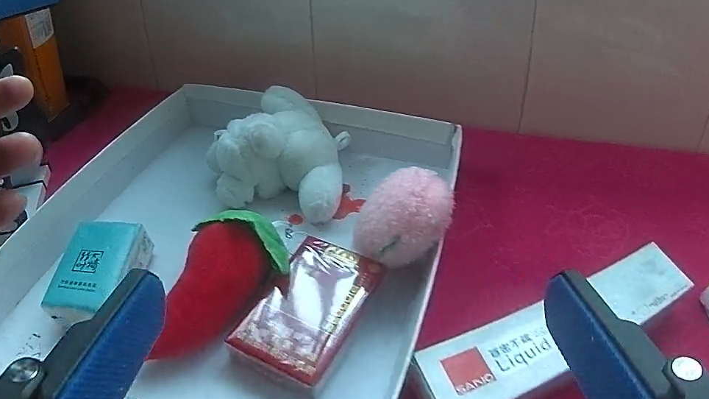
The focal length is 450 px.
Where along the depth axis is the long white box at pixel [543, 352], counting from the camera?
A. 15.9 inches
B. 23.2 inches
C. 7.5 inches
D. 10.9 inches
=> C
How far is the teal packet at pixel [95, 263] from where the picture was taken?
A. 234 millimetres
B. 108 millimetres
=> A
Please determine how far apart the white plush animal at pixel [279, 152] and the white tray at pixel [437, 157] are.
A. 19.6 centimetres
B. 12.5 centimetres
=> B
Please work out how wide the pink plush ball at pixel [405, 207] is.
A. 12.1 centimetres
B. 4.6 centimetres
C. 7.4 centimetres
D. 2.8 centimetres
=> B
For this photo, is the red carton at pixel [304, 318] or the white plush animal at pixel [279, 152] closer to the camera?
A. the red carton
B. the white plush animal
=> A
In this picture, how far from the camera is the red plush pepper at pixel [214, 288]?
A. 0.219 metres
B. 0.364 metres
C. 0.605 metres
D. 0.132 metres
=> A
